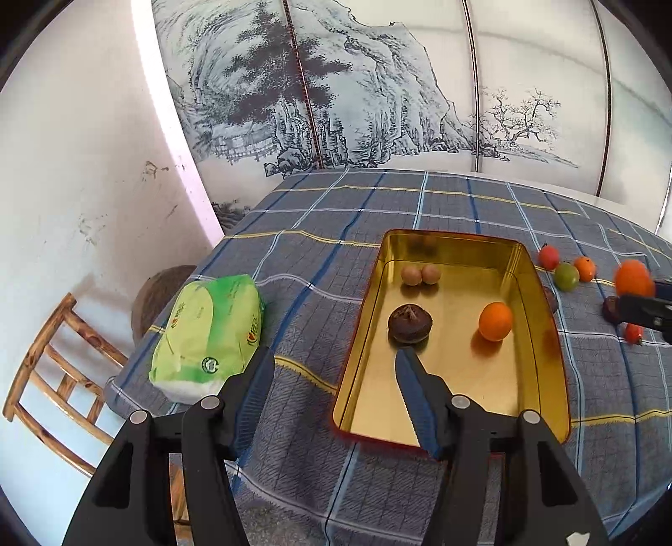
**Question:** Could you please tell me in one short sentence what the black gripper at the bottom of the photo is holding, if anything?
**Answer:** The gripper at the bottom does not appear to be holding anything.

**Question:** How far away does the green tissue pack at pixel column 209, row 332 sit from the point where this was shot?
**Answer:** 207 mm

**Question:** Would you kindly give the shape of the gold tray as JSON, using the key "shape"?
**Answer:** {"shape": "rectangular"}

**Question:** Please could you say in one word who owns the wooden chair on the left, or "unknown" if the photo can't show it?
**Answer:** Unknown

